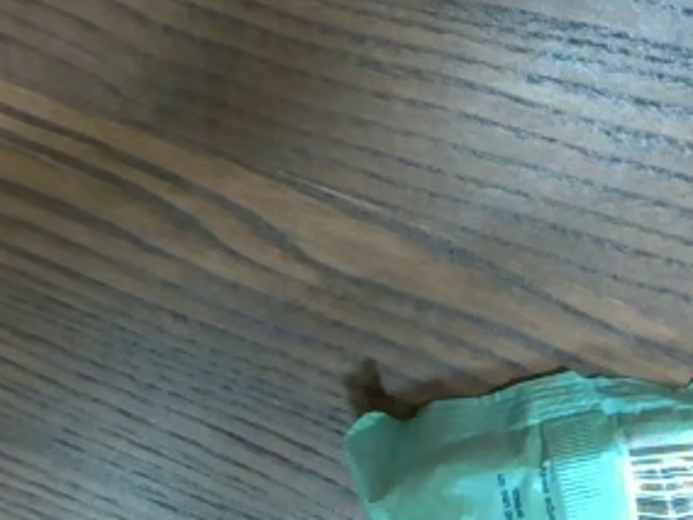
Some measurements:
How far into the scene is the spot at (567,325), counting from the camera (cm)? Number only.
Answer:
16.5
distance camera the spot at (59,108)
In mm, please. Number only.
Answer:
157
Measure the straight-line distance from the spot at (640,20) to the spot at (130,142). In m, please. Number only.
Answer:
0.100
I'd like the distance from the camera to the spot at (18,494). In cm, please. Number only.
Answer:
17.9
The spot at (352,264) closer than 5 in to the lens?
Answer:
Nope.
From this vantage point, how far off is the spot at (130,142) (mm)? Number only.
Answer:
159
